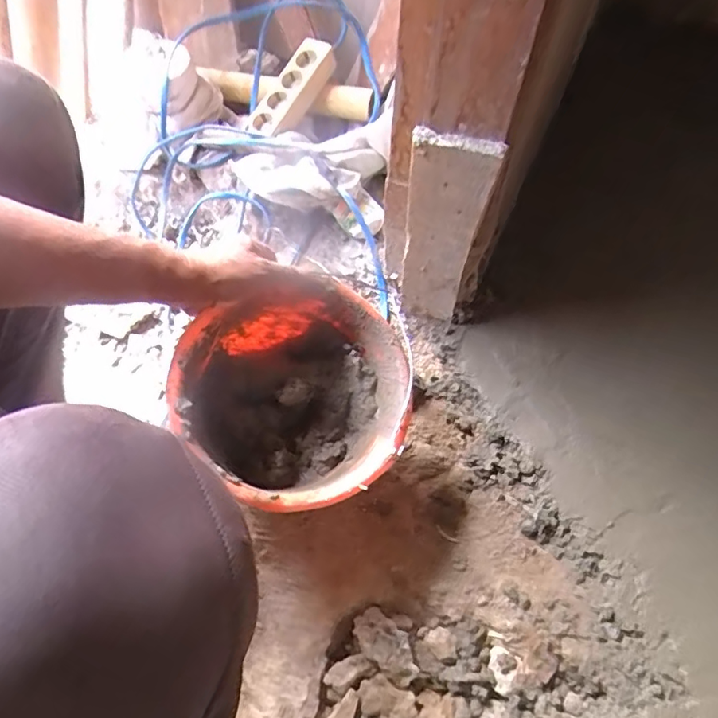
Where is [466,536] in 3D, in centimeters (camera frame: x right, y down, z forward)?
(12.4, 20.5, 62.2)

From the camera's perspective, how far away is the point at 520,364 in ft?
2.33

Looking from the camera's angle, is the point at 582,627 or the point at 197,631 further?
the point at 582,627

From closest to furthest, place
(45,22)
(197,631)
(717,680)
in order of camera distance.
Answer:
(197,631), (717,680), (45,22)

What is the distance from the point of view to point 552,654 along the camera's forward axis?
1.798 ft

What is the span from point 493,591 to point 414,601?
0.09m

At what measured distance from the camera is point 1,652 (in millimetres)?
133

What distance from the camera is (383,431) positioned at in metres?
0.58

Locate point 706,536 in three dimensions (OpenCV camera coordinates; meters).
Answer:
(0.384, 0.196, 0.598)

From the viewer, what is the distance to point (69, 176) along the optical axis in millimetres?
484

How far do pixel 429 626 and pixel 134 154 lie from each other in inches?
33.36

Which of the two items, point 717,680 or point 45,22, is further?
point 45,22

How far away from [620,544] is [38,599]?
604 millimetres

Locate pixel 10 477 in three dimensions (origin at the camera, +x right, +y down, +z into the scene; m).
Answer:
(-0.098, 0.033, 0.152)

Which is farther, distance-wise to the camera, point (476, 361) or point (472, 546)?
point (476, 361)

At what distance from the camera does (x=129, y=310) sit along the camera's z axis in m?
0.83

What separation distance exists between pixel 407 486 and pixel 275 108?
24.01 inches

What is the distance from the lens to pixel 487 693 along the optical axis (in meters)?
0.55

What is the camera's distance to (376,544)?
617mm

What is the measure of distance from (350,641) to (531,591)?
204 mm

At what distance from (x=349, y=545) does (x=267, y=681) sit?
0.16 metres

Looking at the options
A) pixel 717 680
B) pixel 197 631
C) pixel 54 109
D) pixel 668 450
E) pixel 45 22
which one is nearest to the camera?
pixel 197 631

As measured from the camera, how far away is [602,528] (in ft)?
1.98
